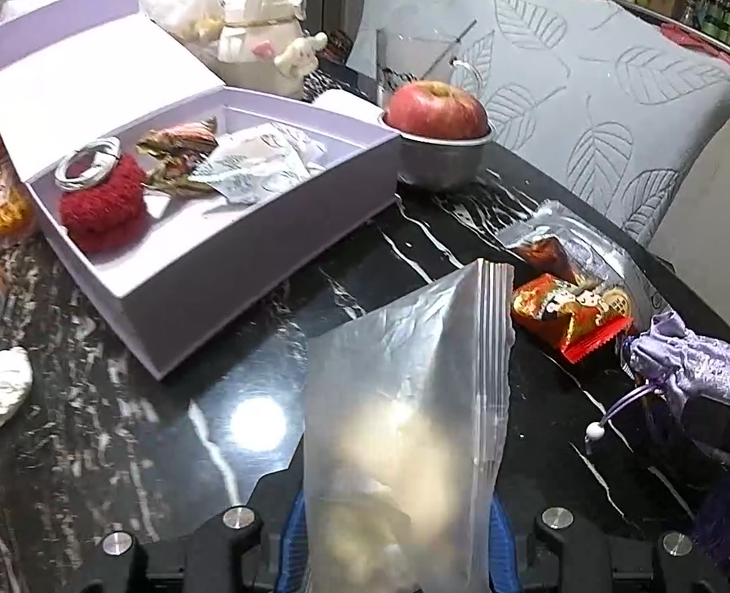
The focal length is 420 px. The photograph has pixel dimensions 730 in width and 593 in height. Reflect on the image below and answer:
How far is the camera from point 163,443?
0.17m

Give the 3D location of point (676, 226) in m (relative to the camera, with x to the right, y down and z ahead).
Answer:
(1.179, -0.297, 1.254)

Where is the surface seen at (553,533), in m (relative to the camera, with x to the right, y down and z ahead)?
(0.036, 0.046, 0.066)

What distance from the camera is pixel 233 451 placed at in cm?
17.3

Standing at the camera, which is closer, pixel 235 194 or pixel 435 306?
pixel 435 306

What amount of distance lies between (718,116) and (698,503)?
0.40 metres

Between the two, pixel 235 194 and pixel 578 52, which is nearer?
pixel 235 194

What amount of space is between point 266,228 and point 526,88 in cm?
44.8

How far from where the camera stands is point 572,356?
18.7 cm

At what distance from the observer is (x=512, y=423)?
187mm

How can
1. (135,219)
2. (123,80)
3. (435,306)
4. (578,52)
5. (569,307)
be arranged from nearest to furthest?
1. (435,306)
2. (569,307)
3. (135,219)
4. (123,80)
5. (578,52)

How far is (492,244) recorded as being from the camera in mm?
287

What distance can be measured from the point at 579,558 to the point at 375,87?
0.60 meters

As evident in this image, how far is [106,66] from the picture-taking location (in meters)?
0.33

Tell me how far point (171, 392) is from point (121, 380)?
0.03 m

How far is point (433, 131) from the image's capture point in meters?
0.28

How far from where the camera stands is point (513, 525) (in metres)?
0.07

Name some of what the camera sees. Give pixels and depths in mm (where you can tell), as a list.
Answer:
- black white-veined marble table (124, 435): 173 mm
- apple (436, 110): 278 mm
- purple satin pouch (694, 367): 118 mm
- clear zip bag (406, 435)
- open lilac box (233, 252): 206 mm
- red snack packet (575, 313): 193 mm
